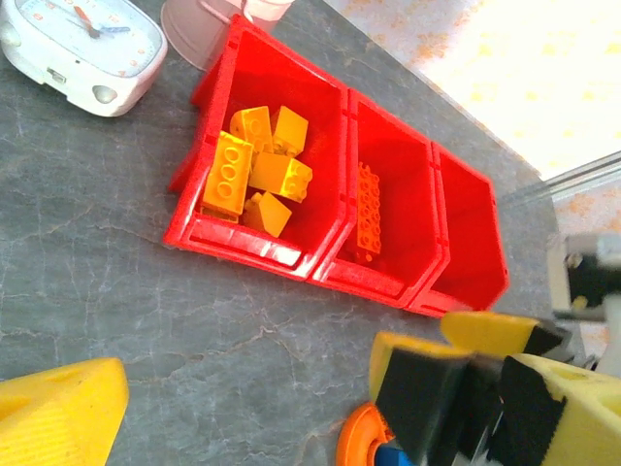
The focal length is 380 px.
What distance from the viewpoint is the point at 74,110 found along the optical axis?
27.8cm

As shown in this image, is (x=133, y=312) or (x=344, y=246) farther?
(x=344, y=246)

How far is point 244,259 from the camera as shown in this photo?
0.941 ft

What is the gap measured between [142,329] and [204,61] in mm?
243

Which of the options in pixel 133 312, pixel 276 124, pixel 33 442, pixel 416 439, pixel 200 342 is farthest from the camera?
pixel 276 124

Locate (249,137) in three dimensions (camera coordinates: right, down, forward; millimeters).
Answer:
(-48, -83, 328)

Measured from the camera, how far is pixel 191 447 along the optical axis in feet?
0.836

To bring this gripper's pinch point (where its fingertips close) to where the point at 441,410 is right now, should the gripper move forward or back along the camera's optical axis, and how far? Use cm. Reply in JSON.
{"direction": "forward", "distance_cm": 7.6}

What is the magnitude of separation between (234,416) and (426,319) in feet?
0.837

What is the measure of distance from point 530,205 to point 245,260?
667 millimetres

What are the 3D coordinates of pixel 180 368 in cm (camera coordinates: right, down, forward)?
(-8.8, 9.4, 26.7)

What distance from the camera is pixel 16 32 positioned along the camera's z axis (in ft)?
0.756

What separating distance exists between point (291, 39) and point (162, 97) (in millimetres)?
205

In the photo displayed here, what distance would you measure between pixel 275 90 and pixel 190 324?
21.6cm

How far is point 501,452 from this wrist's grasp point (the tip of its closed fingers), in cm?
12.3

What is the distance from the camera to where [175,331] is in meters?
0.272

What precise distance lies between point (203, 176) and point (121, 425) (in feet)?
0.538

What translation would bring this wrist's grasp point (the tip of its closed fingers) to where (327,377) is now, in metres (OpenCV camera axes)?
(0.018, 0.092, 0.243)

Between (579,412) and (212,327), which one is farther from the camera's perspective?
(212,327)

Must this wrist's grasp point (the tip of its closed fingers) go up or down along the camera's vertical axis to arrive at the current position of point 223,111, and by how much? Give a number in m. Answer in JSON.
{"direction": "up", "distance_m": 0.119}

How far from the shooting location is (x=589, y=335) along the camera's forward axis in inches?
28.01

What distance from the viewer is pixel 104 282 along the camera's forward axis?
0.255 m

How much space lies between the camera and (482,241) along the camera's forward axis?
45.4cm

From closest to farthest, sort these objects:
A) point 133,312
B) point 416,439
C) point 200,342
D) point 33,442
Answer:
point 33,442, point 416,439, point 133,312, point 200,342

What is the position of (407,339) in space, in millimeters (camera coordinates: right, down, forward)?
(56, 59, 212)

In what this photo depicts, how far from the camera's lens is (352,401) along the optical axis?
0.344 meters

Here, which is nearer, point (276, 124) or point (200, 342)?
point (200, 342)
